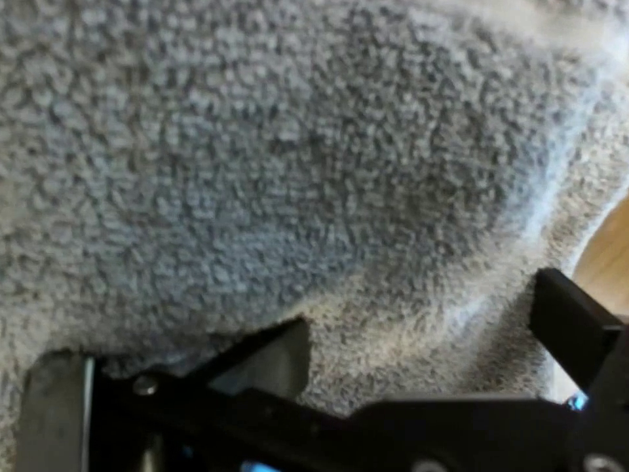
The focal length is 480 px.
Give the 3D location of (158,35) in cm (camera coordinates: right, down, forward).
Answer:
(-2.8, -3.6, 8.6)

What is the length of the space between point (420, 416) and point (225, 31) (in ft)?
0.26

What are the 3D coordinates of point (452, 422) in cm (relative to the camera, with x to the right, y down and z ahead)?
(2.4, 3.3, 8.4)

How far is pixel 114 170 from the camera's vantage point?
0.09 metres

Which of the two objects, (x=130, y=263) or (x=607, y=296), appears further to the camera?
(x=607, y=296)

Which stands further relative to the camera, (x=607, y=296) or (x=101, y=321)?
(x=607, y=296)

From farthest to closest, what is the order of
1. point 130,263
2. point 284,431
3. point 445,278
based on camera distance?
point 445,278, point 130,263, point 284,431

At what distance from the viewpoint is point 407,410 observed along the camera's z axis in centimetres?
8.6

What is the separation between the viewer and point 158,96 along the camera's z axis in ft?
0.29

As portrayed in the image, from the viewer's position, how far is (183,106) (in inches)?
3.59

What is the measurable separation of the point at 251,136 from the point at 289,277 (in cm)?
3.9

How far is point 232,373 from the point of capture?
10.3 cm

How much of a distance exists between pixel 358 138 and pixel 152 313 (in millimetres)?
61

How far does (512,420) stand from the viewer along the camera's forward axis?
3.30 inches

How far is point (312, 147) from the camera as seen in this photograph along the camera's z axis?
103 millimetres

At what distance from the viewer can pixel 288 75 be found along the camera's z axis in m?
0.10

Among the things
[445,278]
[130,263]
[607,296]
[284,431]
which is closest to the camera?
[284,431]

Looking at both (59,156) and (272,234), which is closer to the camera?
(59,156)

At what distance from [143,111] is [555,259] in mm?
126

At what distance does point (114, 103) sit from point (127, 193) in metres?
0.02

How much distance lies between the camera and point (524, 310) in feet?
0.50

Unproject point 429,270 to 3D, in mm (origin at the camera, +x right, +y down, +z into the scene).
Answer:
(31, 9, 129)

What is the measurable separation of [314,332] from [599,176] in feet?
0.31
